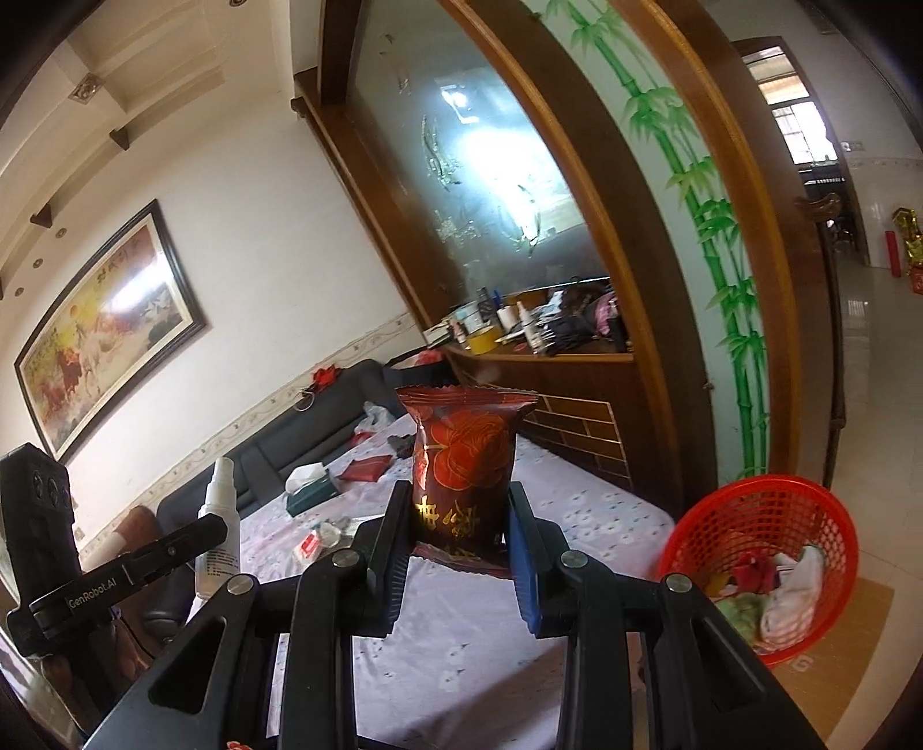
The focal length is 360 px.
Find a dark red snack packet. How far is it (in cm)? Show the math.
Location: (466, 428)
Opposite edges: (449, 566), (467, 387)
Apparent size = √((467 − 449)² + (566 − 387)²) = 180 px
Actual size ≈ 6.1 cm
Distance from the camera = focal length × actual size / apparent size = 360 × 6.1 / 180 = 12.2 cm
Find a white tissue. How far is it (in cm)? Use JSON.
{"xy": [303, 475], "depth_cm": 83.4}
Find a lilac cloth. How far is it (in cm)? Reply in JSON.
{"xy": [460, 675], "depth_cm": 28.5}
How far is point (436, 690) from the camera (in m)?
0.276
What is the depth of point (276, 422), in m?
1.834
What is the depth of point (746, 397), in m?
0.488
